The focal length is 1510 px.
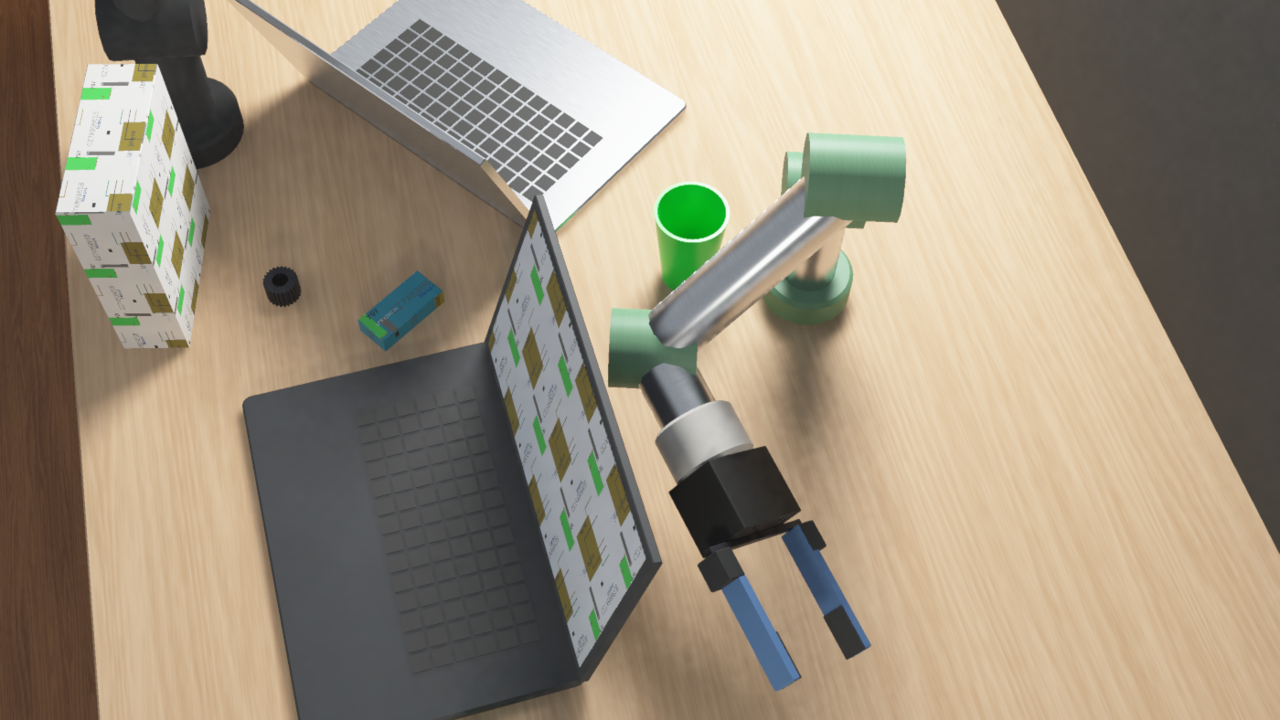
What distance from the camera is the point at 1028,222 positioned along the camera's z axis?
61.09 inches

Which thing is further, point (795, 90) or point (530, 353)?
point (795, 90)

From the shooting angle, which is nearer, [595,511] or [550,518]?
[595,511]

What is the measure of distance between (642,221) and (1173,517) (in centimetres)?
58.5

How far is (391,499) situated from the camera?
135.9 centimetres

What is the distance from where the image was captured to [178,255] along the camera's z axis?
1.418 m

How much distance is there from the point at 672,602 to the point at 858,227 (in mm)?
374

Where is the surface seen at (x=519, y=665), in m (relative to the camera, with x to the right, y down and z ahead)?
(-0.102, 0.259, 1.281)

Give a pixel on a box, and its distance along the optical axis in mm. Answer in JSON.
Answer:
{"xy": [401, 311], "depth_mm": 1456}

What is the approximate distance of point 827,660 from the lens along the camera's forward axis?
1.301 m

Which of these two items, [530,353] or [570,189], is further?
[570,189]

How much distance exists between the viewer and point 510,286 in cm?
136.1

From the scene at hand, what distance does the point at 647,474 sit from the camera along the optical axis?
139.1cm

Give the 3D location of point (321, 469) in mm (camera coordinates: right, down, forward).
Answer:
(-290, 99, 1374)

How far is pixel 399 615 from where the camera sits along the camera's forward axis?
1302 mm

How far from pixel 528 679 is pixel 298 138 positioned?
2.132 ft

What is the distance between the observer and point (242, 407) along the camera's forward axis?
1.408m

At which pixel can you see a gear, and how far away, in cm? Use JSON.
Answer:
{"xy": [282, 286], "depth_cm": 146.4}

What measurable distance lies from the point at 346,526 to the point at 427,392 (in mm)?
152
